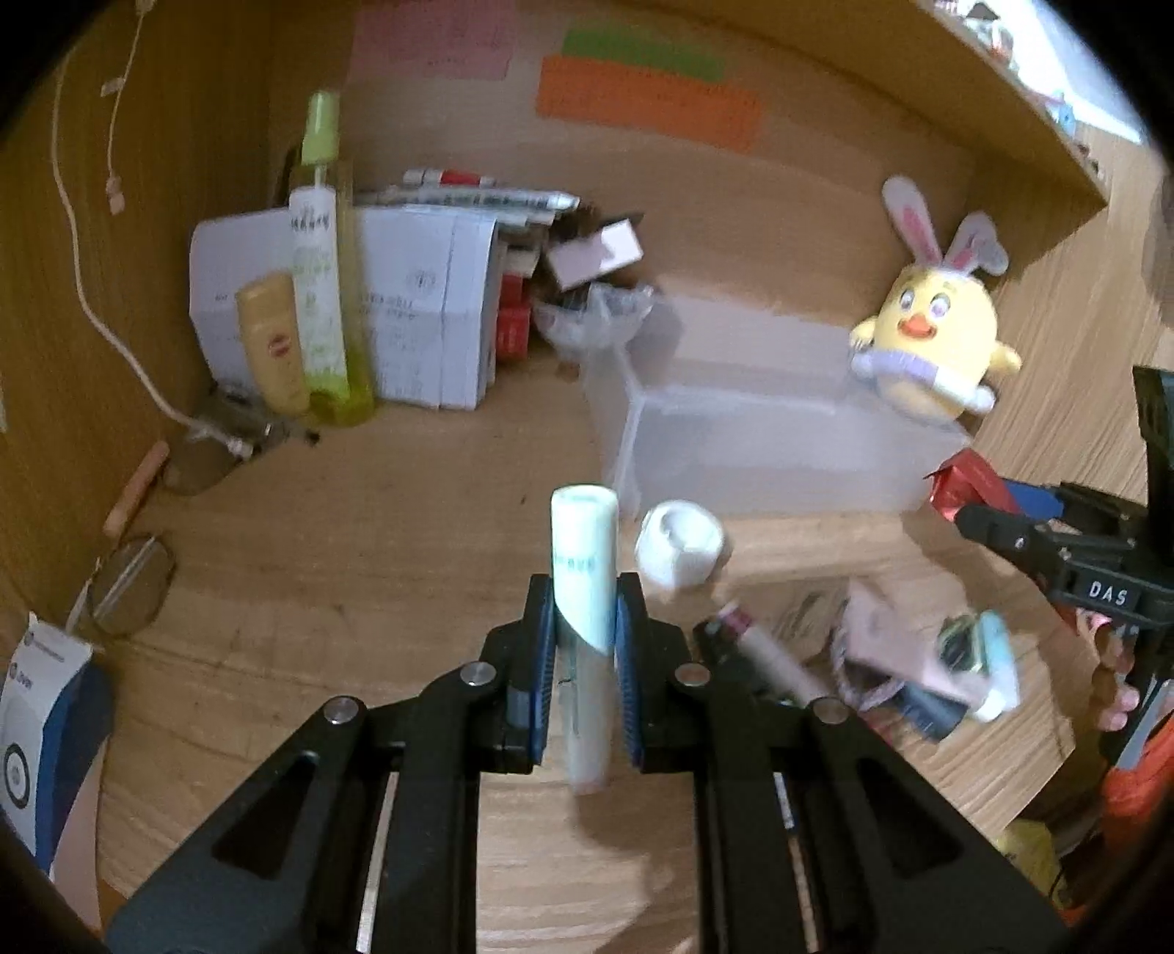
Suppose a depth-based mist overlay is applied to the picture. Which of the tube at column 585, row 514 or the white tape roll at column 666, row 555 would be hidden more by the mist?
the white tape roll
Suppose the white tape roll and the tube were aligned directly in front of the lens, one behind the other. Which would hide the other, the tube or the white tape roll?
the tube
